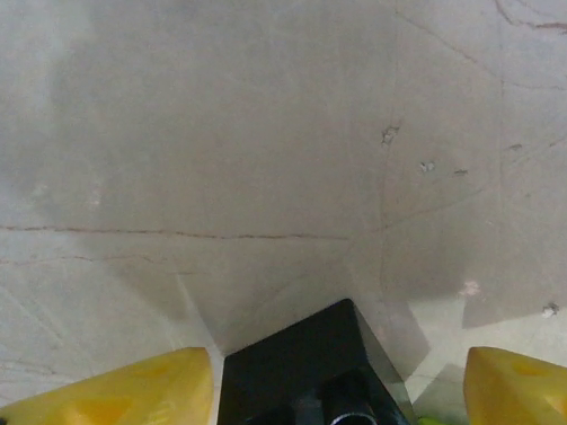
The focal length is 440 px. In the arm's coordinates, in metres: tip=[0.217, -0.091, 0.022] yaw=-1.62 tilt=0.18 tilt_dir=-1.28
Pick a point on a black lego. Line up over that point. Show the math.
Black lego: pixel (313, 389)
Spot straight below the gripper: (337, 371)
Gap right in the image ≈ -0.006 m
Gap up in the image ≈ 0.008 m (measured parallel to the ground, though from here the point appears below the landing spot)
Image right, in the arm's axes = (cos(yaw), sin(yaw)) = (cos(-1.62), sin(-1.62)) = (-0.049, -0.999)
Image up, in the arm's axes = (-sin(yaw), cos(yaw)) = (0.999, -0.049)
Move = gap right * image right + gap up * image up = -0.006 * (-0.049, -0.999) + 0.008 * (0.999, -0.049) = (0.008, 0.006) m
Goal = tip + move = (0.217, -0.091) + (0.008, 0.006) = (0.225, -0.085) m
Distance to move = sqrt(0.008^2 + 0.006^2) = 0.010 m
Already lined up (within 0.02 m)? 0.010 < 0.02, so yes
